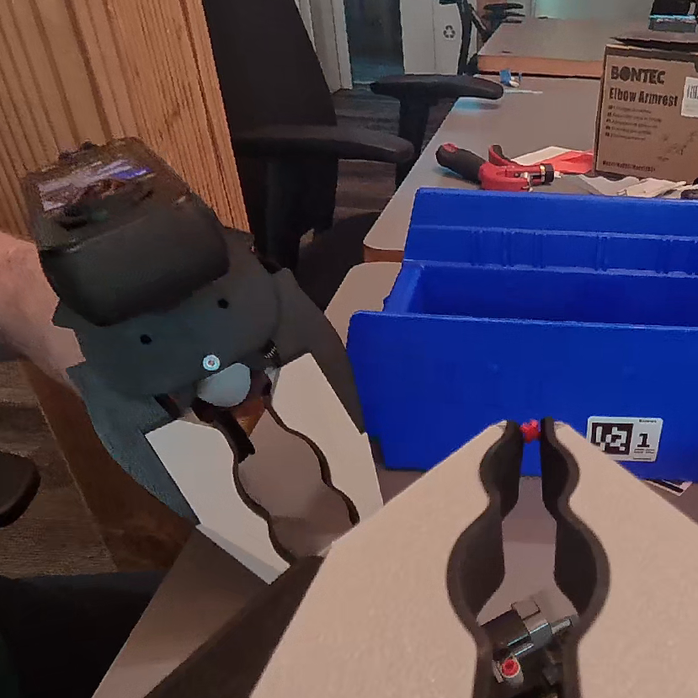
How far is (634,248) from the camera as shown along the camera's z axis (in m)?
0.48

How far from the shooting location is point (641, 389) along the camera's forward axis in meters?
0.32

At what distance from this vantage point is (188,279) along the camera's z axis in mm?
212

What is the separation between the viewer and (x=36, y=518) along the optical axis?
1.58m

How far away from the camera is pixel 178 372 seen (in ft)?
0.94

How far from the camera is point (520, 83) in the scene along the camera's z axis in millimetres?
1608
